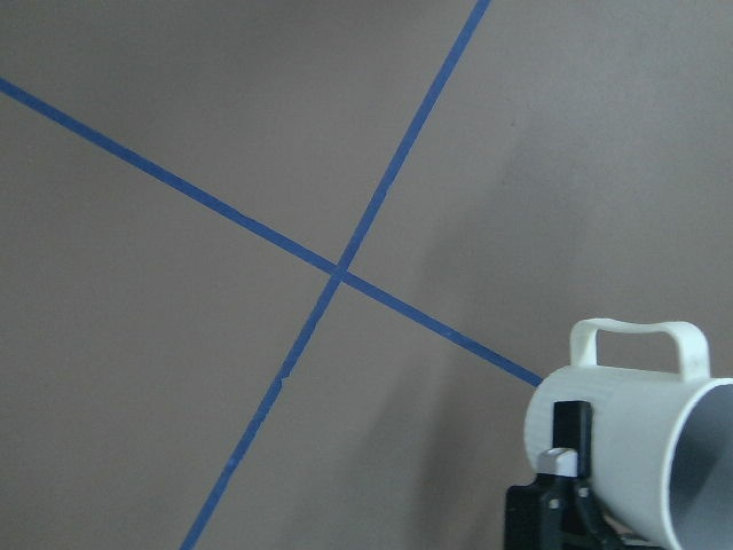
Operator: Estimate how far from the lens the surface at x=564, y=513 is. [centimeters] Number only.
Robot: 26.6
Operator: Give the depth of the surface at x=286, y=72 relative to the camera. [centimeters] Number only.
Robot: 45.4
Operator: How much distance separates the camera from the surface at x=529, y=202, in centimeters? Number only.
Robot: 46.6
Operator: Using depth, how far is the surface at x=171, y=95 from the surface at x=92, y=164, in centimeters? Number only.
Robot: 8.8
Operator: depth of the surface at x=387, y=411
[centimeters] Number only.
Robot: 46.1
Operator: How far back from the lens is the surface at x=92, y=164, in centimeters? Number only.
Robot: 44.5
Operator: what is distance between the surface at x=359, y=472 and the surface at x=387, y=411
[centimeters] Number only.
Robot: 5.8
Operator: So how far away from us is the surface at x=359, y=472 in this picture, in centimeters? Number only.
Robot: 46.0
